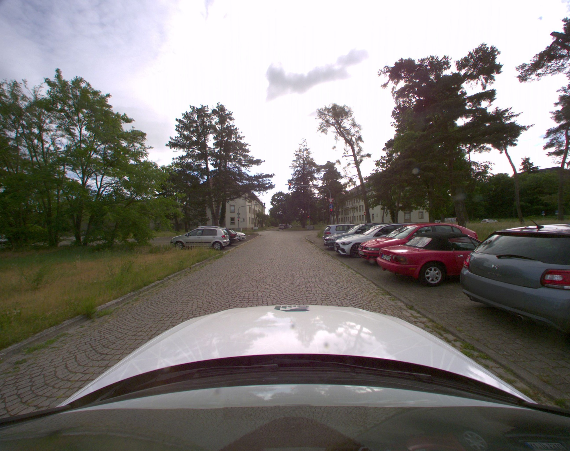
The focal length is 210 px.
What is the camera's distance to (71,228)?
39.8ft

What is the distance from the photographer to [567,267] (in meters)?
2.53

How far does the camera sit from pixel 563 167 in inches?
1390

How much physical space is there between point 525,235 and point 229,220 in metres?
63.3

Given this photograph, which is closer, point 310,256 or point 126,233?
point 310,256

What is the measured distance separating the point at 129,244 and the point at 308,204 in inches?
1793

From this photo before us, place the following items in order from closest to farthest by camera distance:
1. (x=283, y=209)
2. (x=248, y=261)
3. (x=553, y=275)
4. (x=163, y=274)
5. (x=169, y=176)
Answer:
(x=553, y=275) → (x=163, y=274) → (x=248, y=261) → (x=169, y=176) → (x=283, y=209)

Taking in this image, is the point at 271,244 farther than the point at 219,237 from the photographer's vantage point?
Yes

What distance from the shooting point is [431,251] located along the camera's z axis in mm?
5142

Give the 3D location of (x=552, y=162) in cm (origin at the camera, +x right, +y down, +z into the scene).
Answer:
(4881, -1131, 3945)

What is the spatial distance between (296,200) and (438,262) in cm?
5016

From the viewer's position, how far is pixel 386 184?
50.9 feet

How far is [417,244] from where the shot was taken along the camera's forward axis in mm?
6283

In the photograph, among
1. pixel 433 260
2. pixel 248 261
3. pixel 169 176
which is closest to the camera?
pixel 433 260

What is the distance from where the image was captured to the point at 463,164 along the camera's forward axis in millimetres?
14530

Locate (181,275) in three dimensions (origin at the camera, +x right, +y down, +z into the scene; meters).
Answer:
(-3.65, 1.71, 7.21)

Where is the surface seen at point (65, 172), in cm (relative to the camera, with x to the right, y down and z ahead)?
(-1029, -233, 983)

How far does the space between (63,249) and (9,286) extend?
689 cm

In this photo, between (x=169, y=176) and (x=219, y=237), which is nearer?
(x=169, y=176)

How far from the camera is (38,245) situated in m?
11.3

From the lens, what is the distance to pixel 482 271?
3.39 metres

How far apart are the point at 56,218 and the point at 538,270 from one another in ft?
58.9

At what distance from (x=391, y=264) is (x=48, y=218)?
1874 centimetres
